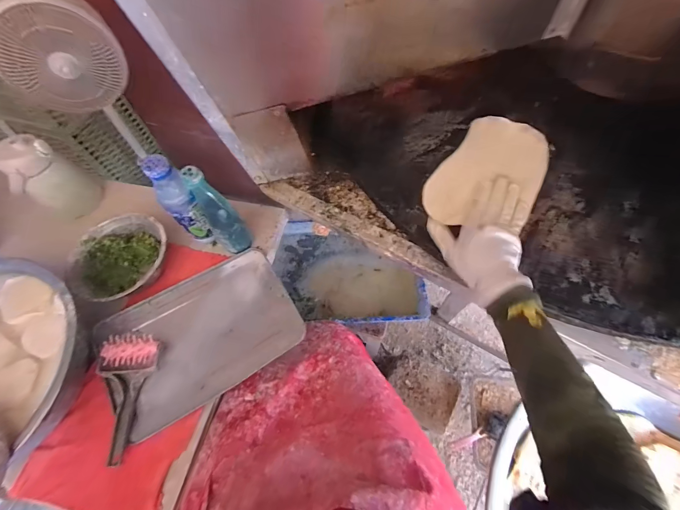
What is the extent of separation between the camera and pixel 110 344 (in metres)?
0.541

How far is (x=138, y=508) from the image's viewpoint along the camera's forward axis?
1.578ft

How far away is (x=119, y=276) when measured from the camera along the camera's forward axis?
67.1 cm

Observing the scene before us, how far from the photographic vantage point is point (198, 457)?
50.6 centimetres

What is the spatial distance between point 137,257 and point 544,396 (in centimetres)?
72.9

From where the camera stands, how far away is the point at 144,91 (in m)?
1.575

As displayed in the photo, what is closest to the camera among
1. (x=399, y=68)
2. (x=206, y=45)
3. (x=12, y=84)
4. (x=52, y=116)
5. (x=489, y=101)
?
(x=206, y=45)

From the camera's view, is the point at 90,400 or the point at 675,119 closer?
the point at 675,119

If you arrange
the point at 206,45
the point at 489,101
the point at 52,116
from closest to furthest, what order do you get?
the point at 206,45 < the point at 489,101 < the point at 52,116

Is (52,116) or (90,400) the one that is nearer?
(90,400)

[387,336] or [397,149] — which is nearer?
[397,149]

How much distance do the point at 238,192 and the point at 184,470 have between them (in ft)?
6.492

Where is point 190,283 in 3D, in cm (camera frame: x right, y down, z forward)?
(-29.7, 5.7, 63.1)

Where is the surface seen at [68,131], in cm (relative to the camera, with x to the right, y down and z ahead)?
(-92.0, -41.8, 107.8)

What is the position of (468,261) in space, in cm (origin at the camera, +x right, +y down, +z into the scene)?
(17.1, 0.9, 42.4)

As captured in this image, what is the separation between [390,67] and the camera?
447mm

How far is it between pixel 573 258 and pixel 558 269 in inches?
1.07

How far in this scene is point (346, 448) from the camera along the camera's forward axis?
486 mm

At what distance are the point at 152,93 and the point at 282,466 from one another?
183.3 centimetres

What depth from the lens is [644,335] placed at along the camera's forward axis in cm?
41.1

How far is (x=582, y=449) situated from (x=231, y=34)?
576 mm

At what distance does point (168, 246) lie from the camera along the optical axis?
67.1cm

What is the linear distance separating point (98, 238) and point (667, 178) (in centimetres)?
99.6
